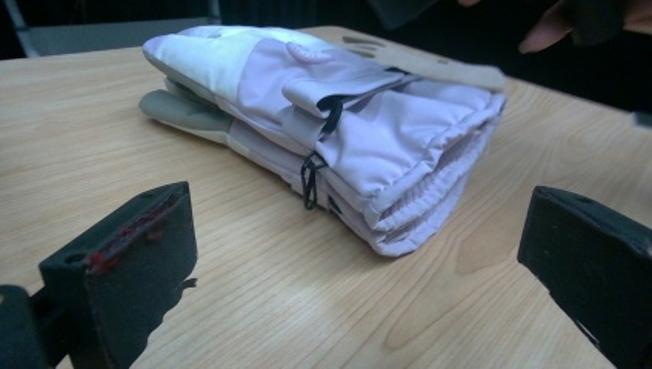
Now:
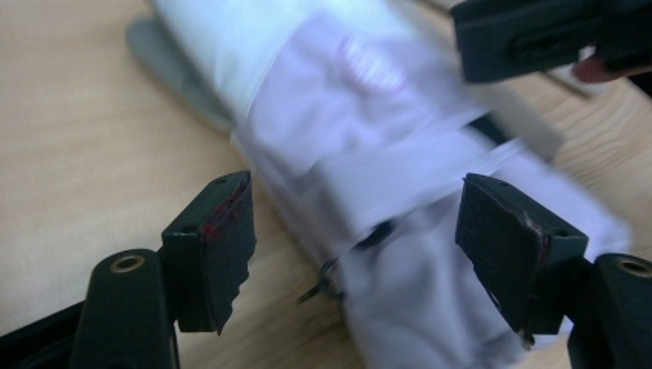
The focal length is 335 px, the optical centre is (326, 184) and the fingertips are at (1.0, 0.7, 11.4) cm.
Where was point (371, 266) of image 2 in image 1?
[337, 141]
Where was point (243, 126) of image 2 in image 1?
[235, 102]
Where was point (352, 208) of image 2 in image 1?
[312, 94]
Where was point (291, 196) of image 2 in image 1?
[276, 130]
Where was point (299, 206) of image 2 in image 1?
[283, 133]
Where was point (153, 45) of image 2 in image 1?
[160, 101]
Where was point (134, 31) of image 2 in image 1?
[145, 99]
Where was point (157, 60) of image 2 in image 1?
[165, 111]
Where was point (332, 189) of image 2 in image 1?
[295, 90]
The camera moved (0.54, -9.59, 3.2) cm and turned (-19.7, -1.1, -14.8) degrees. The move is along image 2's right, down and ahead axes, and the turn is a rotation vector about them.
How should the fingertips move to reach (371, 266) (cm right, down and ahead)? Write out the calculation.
Same point in image 1: (337, 141)
Lens distortion: small
Without the rotation = (337, 141) rotated by (19.7, 1.1, 14.8) degrees = (373, 20)
Parallax in y = 20 − 266 = -246 px
Pixels from centre = 20 − 184 = -164 px
Depth = (focal length × move down − pixels from centre × move ahead) ÷ parallax = (335 × (-9.59) − (-164) × 3.2) ÷ (-246) = (-3212.65 − (-524.8)) ÷ (-246) = -2687.85 ÷ (-246) = 10.9 cm
Right of the camera = (x − centre x) × depth ÷ focal length = (371 − 326) × 10.9 ÷ 335 = 1.5 cm
Down from the camera = (y − centre y) × depth ÷ focal length = (266 − 184) × 10.9 ÷ 335 = 2.7 cm
From the fingertips = (right, down, depth) − fingertips = (1.5, 2.7, 10.9) − (1.0, 0.7, 11.4) = (0.5, 2.0, -0.5) cm
Would closing now pinch that exact spot? maybe
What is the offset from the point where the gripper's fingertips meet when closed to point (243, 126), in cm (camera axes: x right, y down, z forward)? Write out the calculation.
Same point in image 1: (235, 102)
Lens distortion: small
Without the rotation = (235, 102) rotated by (19.7, 1.1, 14.8) degrees = (271, -60)
Parallax in y = -60 − 126 = -186 px
Pixels from centre = -60 − 184 = -244 px
Depth = (focal length × move down − pixels from centre × move ahead) ÷ parallax = (335 × (-9.59) − (-244) × 3.2) ÷ (-186) = (-3212.65 − (-780.8)) ÷ (-186) = -2431.85 ÷ (-186) = 13.1 cm
Right of the camera = (x − centre x) × depth ÷ focal length = (243 − 326) × 13.1 ÷ 335 = -3.2 cm
Down from the camera = (y − centre y) × depth ÷ focal length = (126 − 184) × 13.1 ÷ 335 = -2.3 cm
From the fingertips = (right, down, depth) − fingertips = (-3.2, -2.3, 13.1) − (1.0, 0.7, 11.4) = (-4.2, -3.0, 1.7) cm
Would closing now pinch that exact spot? no
